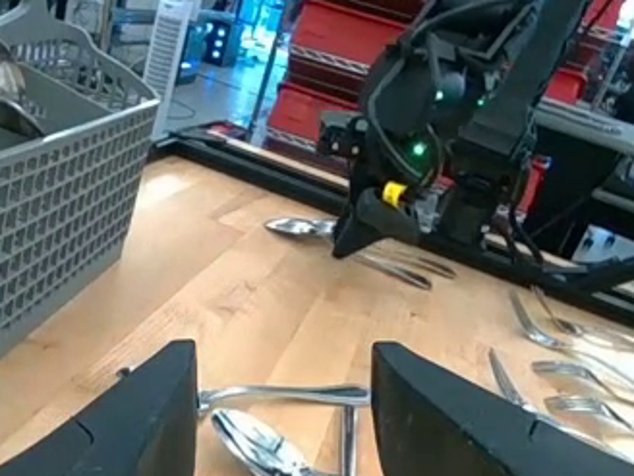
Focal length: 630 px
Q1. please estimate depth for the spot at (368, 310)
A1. Around 55.9 cm.

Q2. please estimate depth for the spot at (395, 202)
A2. 54.6 cm or so.

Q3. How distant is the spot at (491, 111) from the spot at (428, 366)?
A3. It's about 63.9 cm.

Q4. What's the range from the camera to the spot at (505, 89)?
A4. Maybe 69.1 cm.

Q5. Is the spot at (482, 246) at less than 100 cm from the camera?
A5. Yes.

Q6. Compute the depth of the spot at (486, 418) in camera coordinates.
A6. Somewhere near 7.8 cm.

